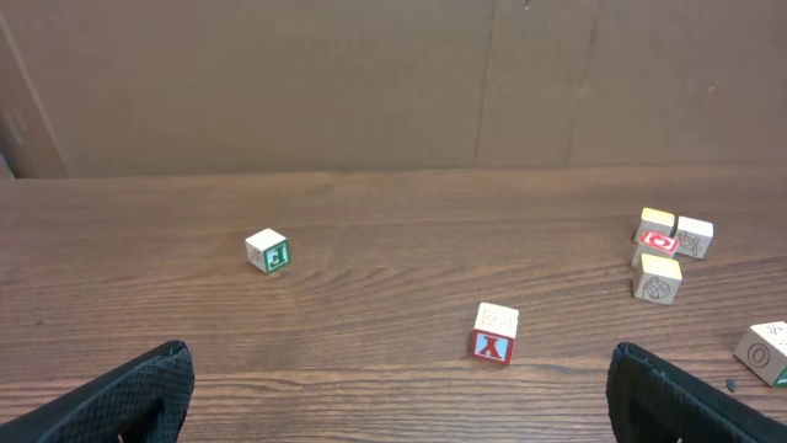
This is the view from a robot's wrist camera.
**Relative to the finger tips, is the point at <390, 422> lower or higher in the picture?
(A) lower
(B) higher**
A

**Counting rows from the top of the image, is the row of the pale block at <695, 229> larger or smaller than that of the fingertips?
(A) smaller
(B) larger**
A

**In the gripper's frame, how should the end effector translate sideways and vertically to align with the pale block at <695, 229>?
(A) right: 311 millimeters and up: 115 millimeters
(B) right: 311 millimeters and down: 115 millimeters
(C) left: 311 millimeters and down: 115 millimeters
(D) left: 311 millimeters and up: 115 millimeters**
B

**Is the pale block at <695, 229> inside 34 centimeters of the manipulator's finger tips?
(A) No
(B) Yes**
A

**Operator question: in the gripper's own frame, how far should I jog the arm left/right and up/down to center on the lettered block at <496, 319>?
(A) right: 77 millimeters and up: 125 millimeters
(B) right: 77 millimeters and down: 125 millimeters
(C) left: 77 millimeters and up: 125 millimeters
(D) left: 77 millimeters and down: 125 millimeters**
B

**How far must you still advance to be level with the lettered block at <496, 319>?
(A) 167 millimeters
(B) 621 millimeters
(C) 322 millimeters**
A

